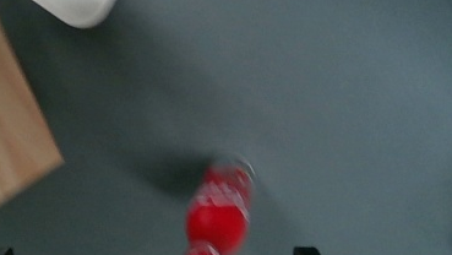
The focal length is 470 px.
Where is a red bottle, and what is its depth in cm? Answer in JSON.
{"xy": [217, 217], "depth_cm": 38.3}
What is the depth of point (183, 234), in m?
0.54
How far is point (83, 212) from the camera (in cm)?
56.4
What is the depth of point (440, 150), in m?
0.46
